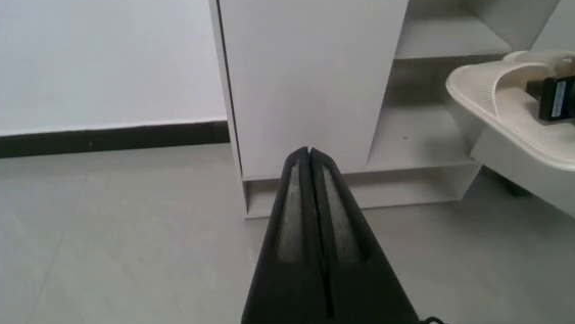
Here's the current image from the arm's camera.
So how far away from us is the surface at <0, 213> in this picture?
63.4 cm

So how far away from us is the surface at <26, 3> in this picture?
53.6 cm

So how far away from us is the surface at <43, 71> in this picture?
61.0 cm

